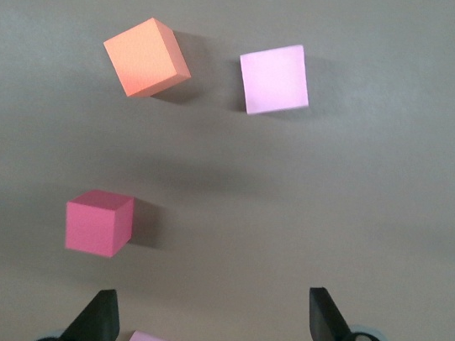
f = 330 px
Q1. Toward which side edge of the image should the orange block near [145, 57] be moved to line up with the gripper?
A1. Right

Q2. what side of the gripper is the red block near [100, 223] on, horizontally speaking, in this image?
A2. Left

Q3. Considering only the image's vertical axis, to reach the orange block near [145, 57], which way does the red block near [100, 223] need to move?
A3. Up

